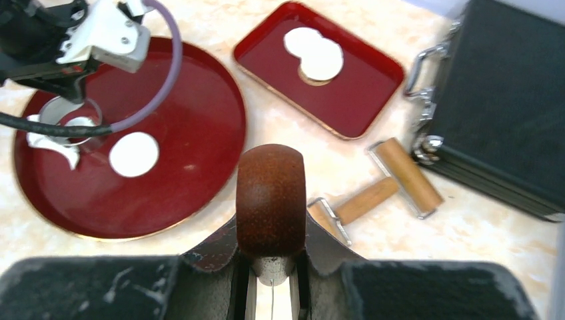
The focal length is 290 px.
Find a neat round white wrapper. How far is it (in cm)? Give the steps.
Position in the image: (134, 153)
Edge pixels: (116, 172), (152, 137)
Span in the image = √((152 - 116)² + (172 - 137)²) = 50 px
Actual span ≈ 6.5 cm
Depth = focal length × actual span / span in the image = 290 × 6.5 / 50 = 37.7 cm
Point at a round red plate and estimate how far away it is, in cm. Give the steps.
Position in the image: (106, 206)
Edge pixels: (36, 209), (242, 101)
Span in the image = √((242 - 36)² + (209 - 101)²) = 233 px
Actual span ≈ 28.8 cm
Depth = focal length × actual span / span in the image = 290 × 28.8 / 233 = 35.8 cm
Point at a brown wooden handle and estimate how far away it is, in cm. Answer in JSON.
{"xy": [379, 191], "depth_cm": 36.5}
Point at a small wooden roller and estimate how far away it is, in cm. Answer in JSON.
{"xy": [405, 180], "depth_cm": 37.3}
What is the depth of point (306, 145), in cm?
40.8
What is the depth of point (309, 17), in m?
0.48
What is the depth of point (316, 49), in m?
0.46
